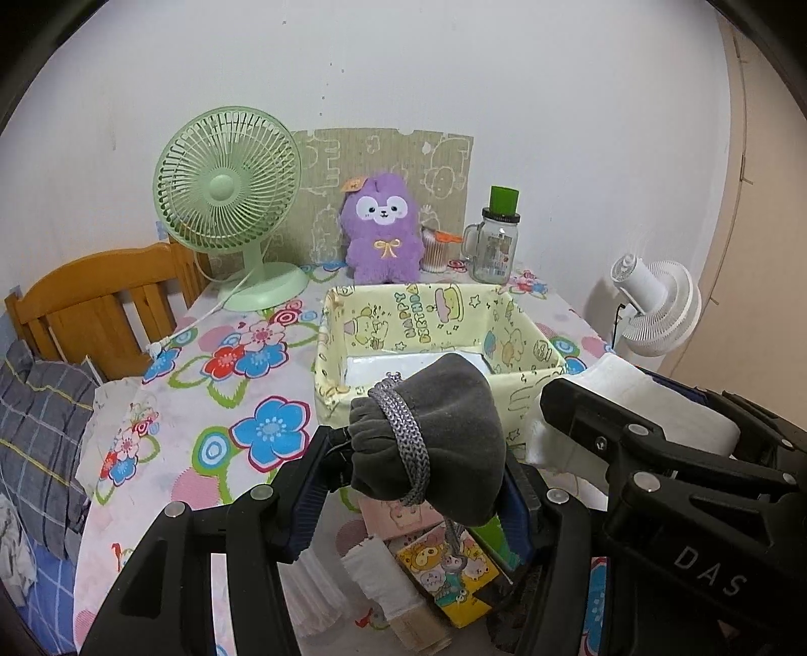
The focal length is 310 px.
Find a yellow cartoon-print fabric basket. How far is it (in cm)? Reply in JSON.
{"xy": [365, 320], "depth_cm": 33.3}
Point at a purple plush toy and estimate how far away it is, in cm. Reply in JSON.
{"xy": [379, 215], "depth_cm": 49.8}
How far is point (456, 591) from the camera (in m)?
0.155
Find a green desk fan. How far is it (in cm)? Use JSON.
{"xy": [228, 174], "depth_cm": 29.5}
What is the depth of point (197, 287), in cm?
54.4
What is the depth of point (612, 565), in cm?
4.9
